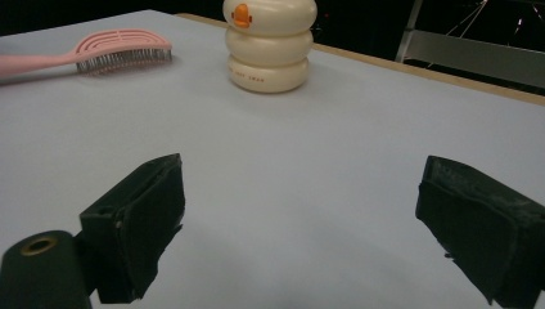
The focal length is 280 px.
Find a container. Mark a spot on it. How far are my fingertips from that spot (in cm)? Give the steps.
Where the fingertips would meet: pixel (294, 170), depth ~ 11.2 cm
Container: pixel (270, 49), depth ~ 29.1 cm
Forward = object depth - fingertip depth = 29.1 - 11.2 = 17.9 cm
Right of the fingertips ~ -1.0 cm
Down from the fingertips ~ -11.5 cm
Total distance = sqrt(forward**2 + right**2 + down**2) = sqrt(17.9**2 + (-1.0)**2 + (-11.5)**2) = 21.3 cm
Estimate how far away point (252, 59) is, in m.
0.300
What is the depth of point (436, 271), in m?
0.162
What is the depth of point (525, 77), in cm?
136.6
